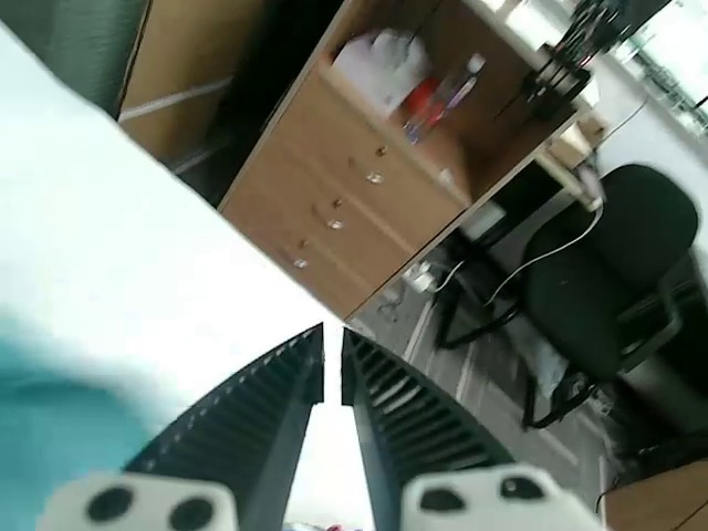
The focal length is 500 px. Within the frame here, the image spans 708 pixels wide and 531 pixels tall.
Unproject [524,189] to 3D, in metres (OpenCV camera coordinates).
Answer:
(0.599, -0.286, 1.875)

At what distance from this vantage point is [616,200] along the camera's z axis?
177.9 centimetres

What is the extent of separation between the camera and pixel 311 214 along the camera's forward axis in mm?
1427

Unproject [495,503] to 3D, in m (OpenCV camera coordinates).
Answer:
(0.019, 0.034, 0.072)

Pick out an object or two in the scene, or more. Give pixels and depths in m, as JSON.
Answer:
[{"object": "black office chair", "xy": [603, 288], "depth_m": 1.916}, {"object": "labelled bottle", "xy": [459, 80], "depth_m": 1.225}]

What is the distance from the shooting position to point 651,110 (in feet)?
5.726

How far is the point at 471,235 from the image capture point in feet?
6.800

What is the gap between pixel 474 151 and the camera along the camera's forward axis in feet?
4.600

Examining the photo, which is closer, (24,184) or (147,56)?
(24,184)

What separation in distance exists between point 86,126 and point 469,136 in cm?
107.5

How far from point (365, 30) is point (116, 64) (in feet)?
2.134

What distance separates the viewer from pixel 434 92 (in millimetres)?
1278

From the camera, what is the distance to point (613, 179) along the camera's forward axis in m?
1.764

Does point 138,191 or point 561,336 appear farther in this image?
point 561,336

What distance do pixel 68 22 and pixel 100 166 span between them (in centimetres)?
79.5

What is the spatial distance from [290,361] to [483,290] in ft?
6.589

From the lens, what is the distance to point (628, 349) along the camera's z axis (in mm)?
1778

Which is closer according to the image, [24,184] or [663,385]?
[24,184]
